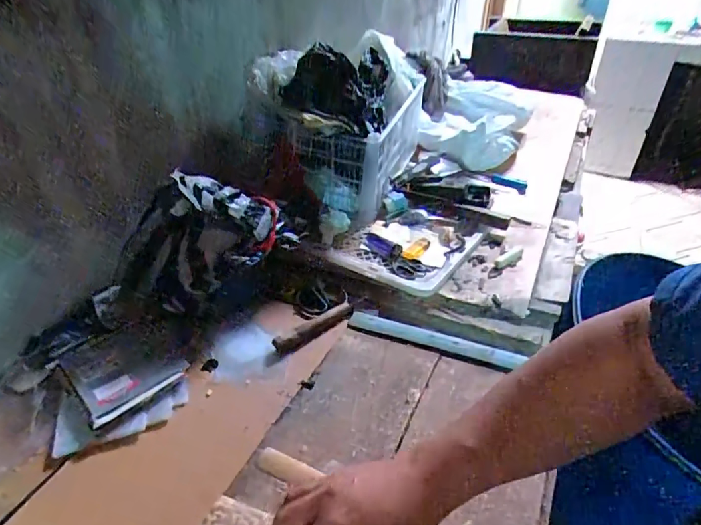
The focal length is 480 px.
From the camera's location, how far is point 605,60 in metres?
2.460

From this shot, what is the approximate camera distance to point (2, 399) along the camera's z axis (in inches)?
27.03

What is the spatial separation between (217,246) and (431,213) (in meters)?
0.469

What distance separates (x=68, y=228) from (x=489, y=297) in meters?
0.697

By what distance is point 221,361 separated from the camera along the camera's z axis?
726 mm

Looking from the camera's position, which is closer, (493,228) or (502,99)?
(493,228)

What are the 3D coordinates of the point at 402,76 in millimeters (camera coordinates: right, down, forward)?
(121, -430, 1105)

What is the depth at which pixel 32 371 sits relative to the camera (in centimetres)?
72.0

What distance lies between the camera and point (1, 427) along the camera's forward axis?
0.679 meters

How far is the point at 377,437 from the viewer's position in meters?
0.567

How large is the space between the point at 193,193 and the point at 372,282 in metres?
0.338

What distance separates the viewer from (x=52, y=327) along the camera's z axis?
2.441ft

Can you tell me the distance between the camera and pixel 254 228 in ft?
2.558

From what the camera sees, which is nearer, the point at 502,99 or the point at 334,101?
the point at 334,101

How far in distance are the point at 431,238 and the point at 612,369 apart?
2.030ft

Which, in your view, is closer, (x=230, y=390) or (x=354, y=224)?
(x=230, y=390)

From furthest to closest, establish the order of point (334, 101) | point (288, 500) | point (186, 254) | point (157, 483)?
1. point (334, 101)
2. point (186, 254)
3. point (157, 483)
4. point (288, 500)

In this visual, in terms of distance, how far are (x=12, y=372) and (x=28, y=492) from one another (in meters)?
0.206

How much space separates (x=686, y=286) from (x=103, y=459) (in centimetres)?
65.0

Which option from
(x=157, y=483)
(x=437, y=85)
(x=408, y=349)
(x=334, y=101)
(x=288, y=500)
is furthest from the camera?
(x=437, y=85)

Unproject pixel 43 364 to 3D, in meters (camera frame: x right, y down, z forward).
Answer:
(-0.470, 0.156, 0.731)

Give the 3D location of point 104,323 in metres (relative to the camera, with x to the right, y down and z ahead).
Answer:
(-0.407, 0.102, 0.791)

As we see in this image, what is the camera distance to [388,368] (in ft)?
2.153
